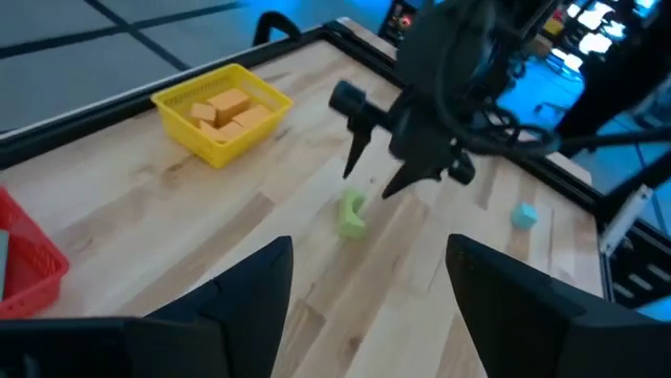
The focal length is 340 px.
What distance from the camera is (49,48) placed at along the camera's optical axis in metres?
1.694

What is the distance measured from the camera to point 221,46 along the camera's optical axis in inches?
88.05

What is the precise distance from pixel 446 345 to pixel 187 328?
1.355 ft

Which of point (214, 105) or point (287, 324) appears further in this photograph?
point (214, 105)

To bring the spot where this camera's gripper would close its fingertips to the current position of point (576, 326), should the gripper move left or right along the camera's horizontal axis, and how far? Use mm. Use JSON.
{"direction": "right", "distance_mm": 29}

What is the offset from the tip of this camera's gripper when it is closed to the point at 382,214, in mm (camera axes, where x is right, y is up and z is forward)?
(53, -13, 389)

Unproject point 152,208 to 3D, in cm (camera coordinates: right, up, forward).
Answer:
(-20.8, -1.8, 37.7)

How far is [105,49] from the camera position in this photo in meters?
1.836

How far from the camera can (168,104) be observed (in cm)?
43.0

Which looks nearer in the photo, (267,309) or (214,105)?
(267,309)

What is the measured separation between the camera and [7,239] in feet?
0.944

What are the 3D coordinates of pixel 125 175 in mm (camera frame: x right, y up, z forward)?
(-247, 19, 390)

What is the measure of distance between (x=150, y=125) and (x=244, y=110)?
130 millimetres

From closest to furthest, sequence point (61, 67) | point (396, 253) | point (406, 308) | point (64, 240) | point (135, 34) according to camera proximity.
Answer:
point (64, 240)
point (406, 308)
point (396, 253)
point (61, 67)
point (135, 34)

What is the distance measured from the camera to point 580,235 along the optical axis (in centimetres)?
65.5

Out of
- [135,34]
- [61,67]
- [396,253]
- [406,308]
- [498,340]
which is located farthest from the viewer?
[135,34]

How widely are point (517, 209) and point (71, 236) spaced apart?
2.099 ft

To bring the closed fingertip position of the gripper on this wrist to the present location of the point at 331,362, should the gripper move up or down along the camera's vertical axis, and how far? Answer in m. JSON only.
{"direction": "down", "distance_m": 0.152}

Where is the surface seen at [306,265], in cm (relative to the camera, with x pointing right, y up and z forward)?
(-3.8, -8.6, 40.1)

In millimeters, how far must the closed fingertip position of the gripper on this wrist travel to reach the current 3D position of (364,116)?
258

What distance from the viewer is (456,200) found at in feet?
1.917

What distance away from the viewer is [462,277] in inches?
3.71

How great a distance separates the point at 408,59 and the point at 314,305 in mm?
265

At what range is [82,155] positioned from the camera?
15.22 inches

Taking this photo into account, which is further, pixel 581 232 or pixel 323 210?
pixel 581 232

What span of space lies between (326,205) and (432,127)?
206 millimetres

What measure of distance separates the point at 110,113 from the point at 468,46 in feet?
1.367
